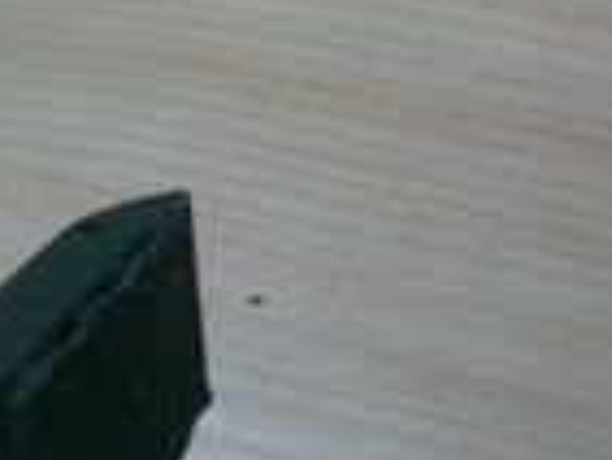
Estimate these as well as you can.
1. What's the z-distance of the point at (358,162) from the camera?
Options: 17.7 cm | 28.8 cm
17.7 cm
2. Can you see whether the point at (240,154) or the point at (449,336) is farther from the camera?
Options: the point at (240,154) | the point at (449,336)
the point at (240,154)
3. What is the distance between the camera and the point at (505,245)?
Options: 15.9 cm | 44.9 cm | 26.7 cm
15.9 cm
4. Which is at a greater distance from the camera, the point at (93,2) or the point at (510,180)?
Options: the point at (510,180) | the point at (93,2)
the point at (93,2)
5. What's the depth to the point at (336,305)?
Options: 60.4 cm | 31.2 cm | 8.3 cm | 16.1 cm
16.1 cm
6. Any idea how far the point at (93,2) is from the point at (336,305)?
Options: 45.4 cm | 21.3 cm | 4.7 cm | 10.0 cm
10.0 cm
